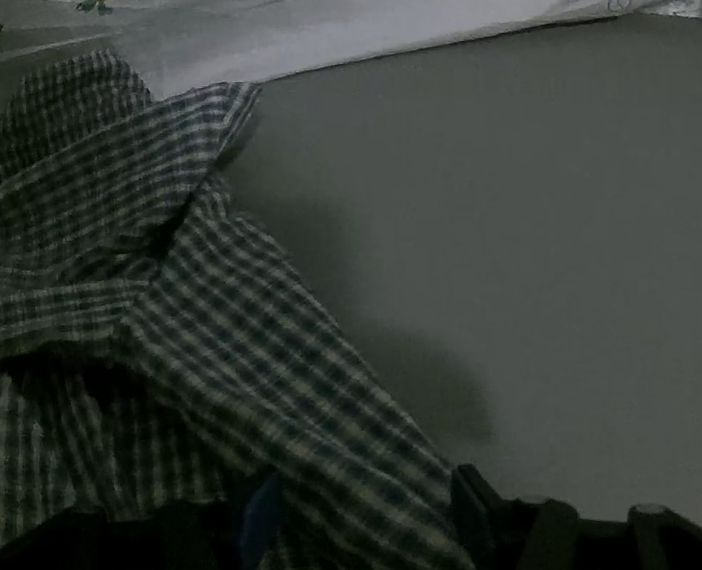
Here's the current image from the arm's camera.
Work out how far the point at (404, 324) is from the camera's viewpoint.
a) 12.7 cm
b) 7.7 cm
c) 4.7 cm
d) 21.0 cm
d)
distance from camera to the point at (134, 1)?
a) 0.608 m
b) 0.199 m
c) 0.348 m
c)
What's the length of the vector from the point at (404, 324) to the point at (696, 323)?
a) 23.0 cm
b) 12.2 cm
b)
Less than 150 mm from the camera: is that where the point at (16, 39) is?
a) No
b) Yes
a)
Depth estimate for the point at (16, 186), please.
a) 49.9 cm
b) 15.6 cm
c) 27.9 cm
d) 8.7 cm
c)
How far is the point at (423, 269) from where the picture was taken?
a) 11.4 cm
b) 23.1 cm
b)
